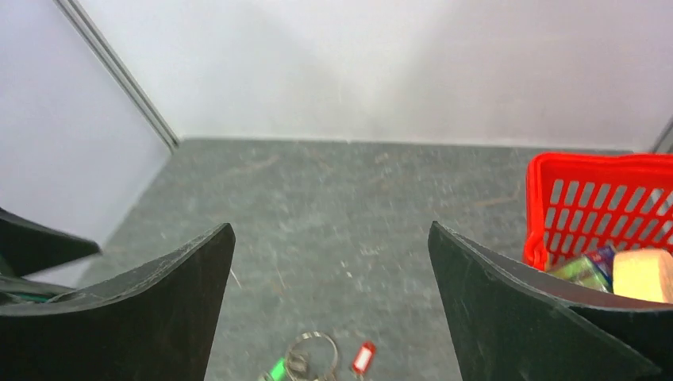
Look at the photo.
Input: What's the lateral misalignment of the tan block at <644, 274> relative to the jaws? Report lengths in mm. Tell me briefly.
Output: Around 310 millimeters right.
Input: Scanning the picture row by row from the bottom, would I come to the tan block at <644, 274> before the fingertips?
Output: Yes.
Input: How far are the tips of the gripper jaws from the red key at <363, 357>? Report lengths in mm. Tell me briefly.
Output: Close to 446 millimeters.
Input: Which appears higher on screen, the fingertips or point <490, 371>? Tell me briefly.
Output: The fingertips are higher in the camera image.
